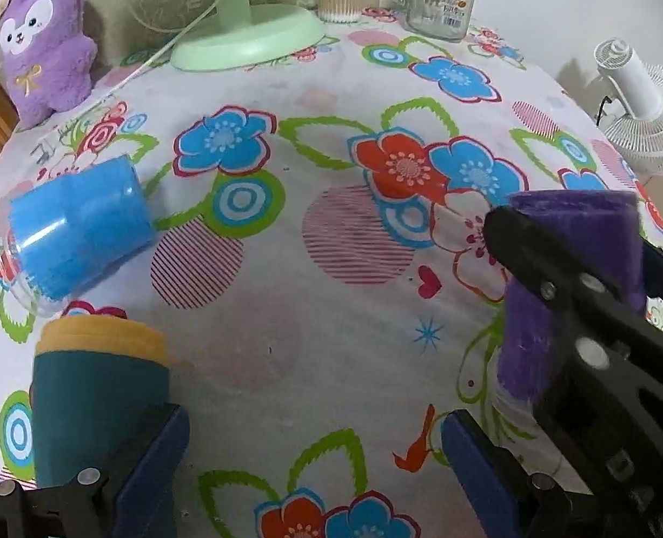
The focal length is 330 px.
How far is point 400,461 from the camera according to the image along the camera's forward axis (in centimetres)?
12.3

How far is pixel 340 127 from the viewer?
221 millimetres

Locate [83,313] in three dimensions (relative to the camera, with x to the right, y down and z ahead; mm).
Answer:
(-145, 21, 154)

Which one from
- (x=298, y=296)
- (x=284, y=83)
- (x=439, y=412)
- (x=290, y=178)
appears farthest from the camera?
(x=284, y=83)

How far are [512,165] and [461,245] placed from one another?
0.10m

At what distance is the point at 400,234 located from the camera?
6.96 inches

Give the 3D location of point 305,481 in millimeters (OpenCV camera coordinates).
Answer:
(-10, 89, 119)

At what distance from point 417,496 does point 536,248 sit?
0.365 feet

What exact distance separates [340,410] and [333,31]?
386mm

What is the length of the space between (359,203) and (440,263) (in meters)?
0.06

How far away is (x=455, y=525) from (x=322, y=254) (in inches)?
5.86

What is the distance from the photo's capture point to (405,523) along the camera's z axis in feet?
0.36

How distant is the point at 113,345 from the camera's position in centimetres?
9.1

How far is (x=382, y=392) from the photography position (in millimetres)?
138

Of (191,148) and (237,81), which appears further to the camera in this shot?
(237,81)

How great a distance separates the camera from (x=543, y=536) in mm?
42

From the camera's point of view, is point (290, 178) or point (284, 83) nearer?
point (290, 178)

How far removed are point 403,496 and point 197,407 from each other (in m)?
0.10

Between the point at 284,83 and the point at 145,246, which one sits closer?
the point at 145,246

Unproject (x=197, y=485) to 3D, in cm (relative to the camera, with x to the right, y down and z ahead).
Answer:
(-5.9, 9.5, 11.6)

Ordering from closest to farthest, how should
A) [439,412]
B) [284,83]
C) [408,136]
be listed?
1. [439,412]
2. [408,136]
3. [284,83]

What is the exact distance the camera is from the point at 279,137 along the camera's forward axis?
215mm

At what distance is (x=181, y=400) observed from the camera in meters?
0.13
